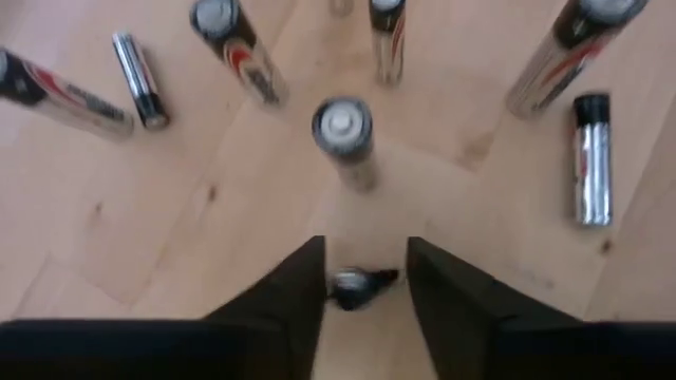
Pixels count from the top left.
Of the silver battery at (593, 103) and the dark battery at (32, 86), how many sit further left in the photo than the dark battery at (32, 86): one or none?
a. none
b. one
a.
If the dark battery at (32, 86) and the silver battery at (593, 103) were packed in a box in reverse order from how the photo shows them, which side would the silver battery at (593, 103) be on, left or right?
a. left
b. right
a.
